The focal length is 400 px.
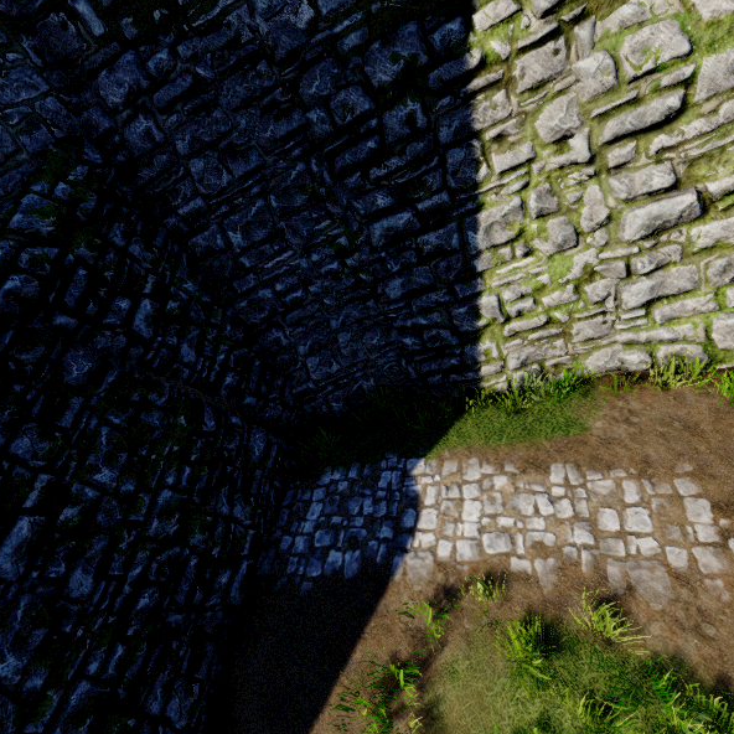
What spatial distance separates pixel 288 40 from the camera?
17.7 ft

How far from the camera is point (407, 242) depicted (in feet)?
21.2

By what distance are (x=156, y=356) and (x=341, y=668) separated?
5.07m

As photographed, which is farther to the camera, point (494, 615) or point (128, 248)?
point (128, 248)

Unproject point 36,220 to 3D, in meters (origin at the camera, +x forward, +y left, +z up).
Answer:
(5.11, 4.26, 1.90)

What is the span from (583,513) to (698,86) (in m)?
5.39

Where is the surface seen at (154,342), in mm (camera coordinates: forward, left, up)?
(6053, 3248, 368)

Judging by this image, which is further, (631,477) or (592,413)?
(592,413)

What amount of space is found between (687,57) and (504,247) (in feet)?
9.18

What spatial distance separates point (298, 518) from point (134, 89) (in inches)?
287

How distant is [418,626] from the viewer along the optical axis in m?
5.16

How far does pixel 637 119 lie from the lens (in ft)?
16.0

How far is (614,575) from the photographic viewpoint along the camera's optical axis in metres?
4.78

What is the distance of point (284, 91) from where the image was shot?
5763 millimetres

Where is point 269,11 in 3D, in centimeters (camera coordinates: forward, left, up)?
(524, 128, 469)

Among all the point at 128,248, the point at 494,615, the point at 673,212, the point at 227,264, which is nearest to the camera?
the point at 494,615

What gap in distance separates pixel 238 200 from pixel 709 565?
814 centimetres

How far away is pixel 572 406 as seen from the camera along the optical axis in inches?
262

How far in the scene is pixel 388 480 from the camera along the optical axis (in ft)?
22.9

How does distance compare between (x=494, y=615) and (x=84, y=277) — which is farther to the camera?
(x=84, y=277)

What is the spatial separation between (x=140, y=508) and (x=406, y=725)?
4222 mm

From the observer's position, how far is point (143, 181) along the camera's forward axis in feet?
21.4

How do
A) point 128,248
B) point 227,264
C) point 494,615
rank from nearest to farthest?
point 494,615
point 128,248
point 227,264
